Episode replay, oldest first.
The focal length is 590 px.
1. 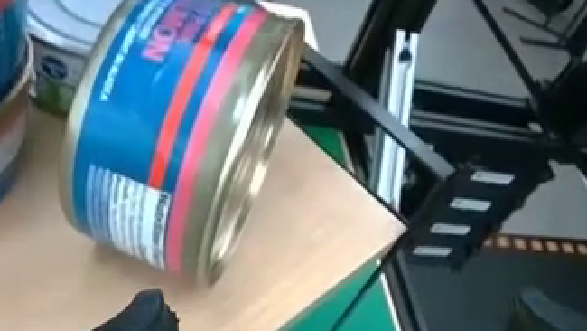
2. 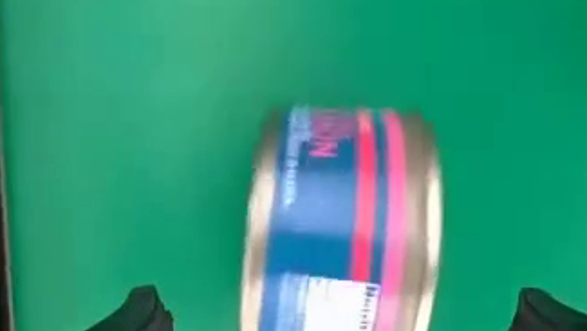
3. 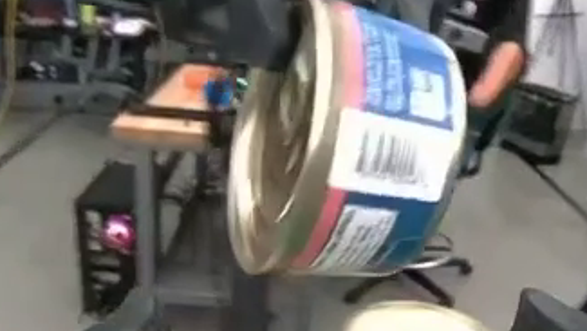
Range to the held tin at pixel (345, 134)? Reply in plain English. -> 15.5 cm, roughly.
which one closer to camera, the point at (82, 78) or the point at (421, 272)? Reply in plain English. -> The point at (421, 272) is in front.
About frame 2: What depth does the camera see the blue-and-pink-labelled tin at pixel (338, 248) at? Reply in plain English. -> 13.6 cm.
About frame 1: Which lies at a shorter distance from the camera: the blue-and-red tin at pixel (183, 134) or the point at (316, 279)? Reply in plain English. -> The blue-and-red tin at pixel (183, 134) is nearer the lens.
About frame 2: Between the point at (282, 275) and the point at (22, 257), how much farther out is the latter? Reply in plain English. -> 6.8 cm farther.
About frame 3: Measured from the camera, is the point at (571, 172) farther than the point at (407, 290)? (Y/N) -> Y
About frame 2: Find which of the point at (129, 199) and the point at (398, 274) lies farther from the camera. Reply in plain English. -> Probably the point at (129, 199).
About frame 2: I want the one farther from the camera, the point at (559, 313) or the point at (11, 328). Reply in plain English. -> Looks like the point at (11, 328).
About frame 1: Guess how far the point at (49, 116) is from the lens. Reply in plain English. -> Maybe 22.7 cm.
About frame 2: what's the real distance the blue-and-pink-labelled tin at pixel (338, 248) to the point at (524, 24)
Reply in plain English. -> I'd say 14.7 cm.
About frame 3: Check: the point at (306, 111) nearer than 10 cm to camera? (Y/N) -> N
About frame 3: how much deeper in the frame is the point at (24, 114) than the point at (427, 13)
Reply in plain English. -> It's 434.6 cm farther away.
